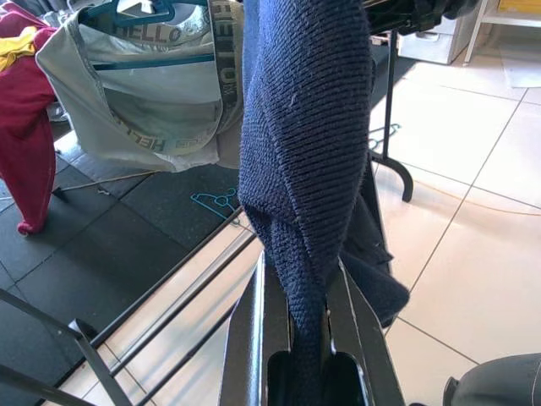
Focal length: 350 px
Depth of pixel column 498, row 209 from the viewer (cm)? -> Approximately 111.1 cm.
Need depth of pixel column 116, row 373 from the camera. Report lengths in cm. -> The depth is 92.6 cm.
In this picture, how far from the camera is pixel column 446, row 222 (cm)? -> 112.0 cm or so.
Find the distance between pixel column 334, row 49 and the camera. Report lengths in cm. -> It's about 6.6 cm away.
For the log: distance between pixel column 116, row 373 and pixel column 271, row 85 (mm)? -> Looks like 1075 mm.
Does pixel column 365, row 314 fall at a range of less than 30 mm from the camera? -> nope
